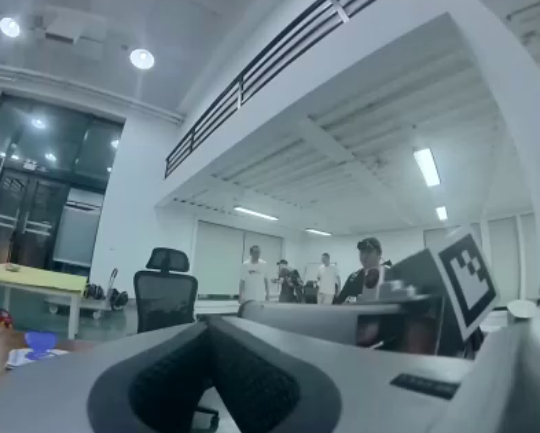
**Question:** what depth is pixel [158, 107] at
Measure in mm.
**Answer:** Depth: 4122 mm.

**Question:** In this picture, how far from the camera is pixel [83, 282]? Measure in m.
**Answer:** Around 1.409 m.

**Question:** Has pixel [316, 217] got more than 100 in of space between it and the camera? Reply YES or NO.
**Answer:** YES.

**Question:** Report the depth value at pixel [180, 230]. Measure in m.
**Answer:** I'd estimate 4.445 m.

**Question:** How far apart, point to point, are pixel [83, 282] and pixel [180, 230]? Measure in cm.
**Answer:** roughly 306.7 cm

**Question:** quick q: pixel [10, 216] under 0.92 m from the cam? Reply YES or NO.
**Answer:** NO.

